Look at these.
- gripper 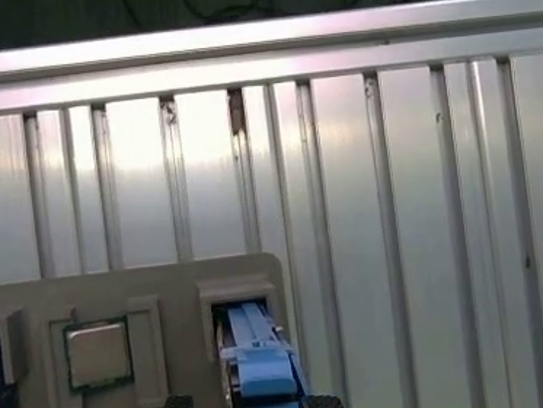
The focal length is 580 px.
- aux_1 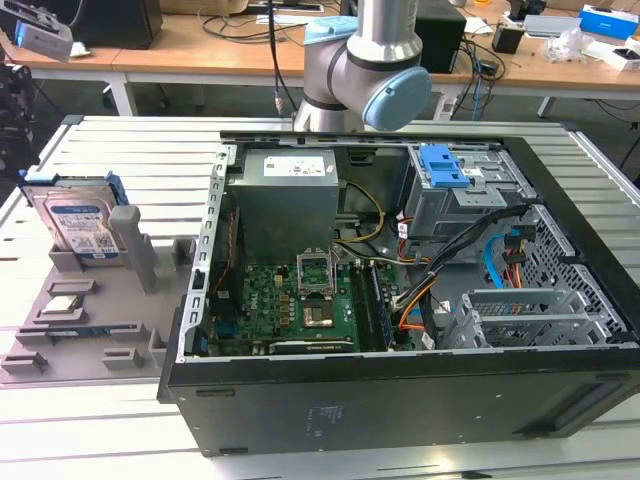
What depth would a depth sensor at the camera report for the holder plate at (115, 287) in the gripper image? 12.8 inches
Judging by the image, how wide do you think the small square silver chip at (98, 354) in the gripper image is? 1.3 inches
